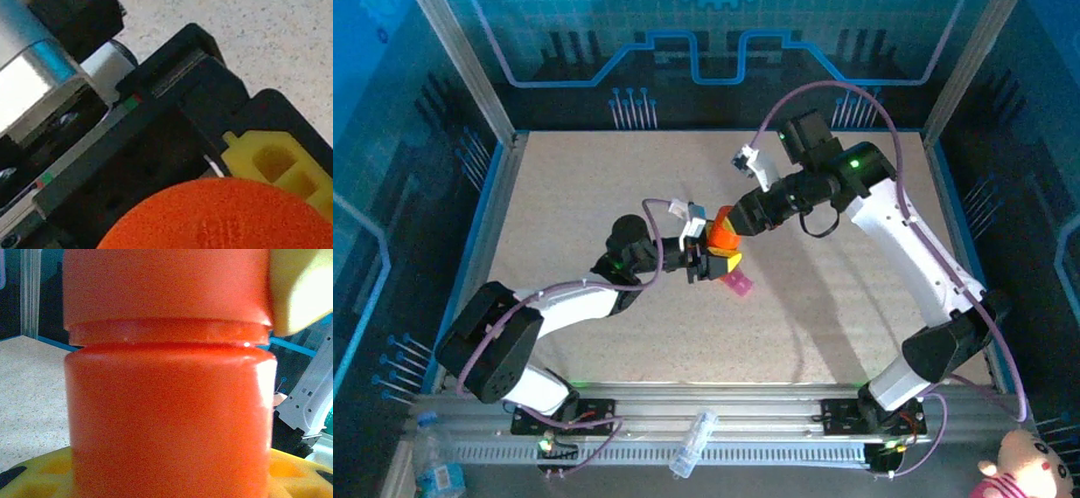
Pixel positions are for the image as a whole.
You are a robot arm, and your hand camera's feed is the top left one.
The spot at (102,155) sits 15.3 centimeters from the camera.
The direct distance between the spot at (245,240) and the spot at (102,155) works out to 8.1 centimeters.
In this photo, of the spot at (245,240) and the spot at (58,138), the one closer to the camera is the spot at (245,240).
The range from the camera to the spot at (38,147) is 11.5 centimeters.
From the camera, the spot at (329,59) is more distant than the spot at (61,228) by 24.9 centimeters.
